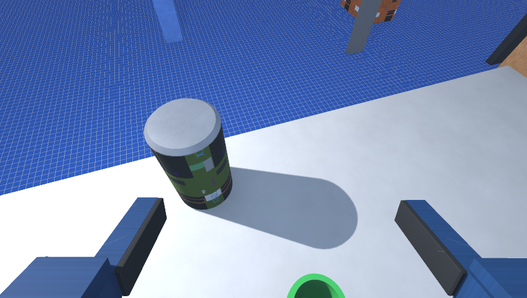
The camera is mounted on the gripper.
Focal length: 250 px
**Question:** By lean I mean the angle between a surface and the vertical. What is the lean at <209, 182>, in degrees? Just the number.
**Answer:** 0

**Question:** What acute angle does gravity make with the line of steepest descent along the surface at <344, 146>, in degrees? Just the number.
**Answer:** 90

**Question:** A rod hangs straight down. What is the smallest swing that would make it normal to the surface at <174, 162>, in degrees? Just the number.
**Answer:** 90

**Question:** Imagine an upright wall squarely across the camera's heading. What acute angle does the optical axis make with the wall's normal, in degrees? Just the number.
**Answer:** 54

